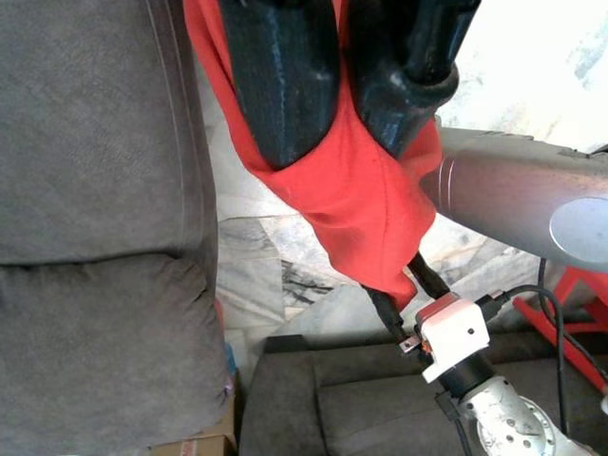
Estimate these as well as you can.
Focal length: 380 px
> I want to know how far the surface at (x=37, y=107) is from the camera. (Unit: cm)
36.3 centimetres
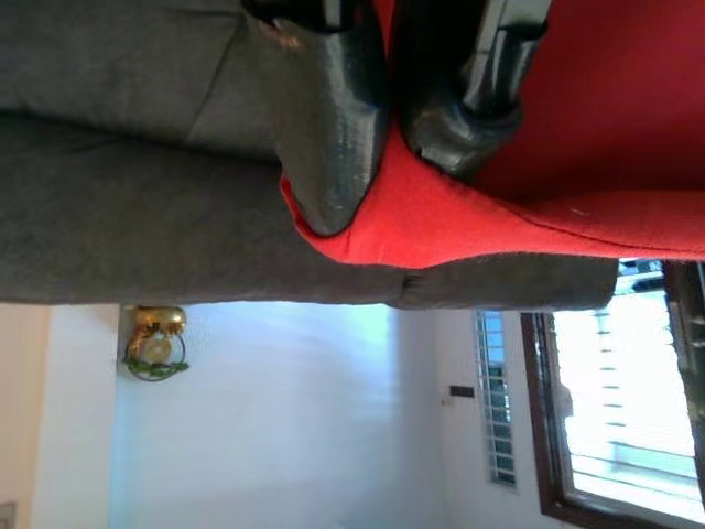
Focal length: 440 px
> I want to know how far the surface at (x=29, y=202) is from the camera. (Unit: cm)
46.9 centimetres
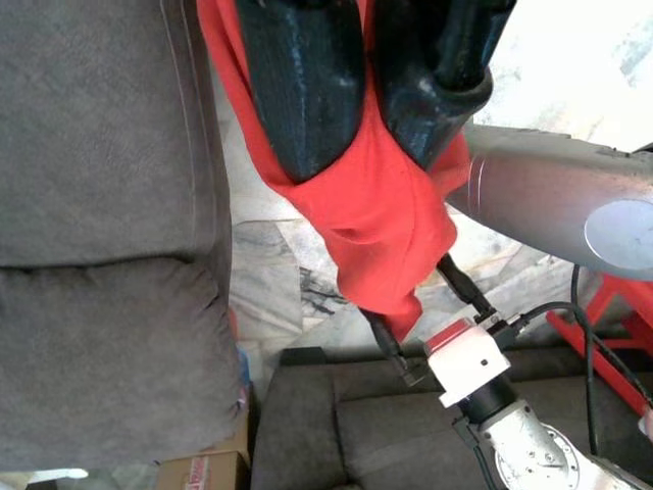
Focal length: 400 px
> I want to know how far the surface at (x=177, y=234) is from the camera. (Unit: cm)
49.9 centimetres
